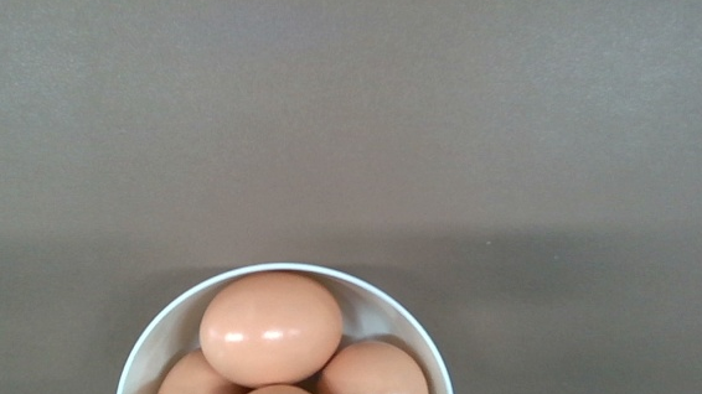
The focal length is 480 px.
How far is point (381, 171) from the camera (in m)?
0.198
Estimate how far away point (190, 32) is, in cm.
18.6
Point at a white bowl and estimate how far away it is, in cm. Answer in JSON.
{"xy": [375, 314], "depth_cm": 18.7}
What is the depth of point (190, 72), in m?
0.189
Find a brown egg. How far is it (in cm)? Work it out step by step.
Location: (273, 326)
Edge pixels: (199, 336), (341, 320)
Span in pixels = sqrt((341 - 199)^2 + (336 - 320)^2) = 143 px
True span ≈ 5.0 cm
Depth = focal length * true span / span in pixels = 480 * 5.0 / 143 = 16.8 cm
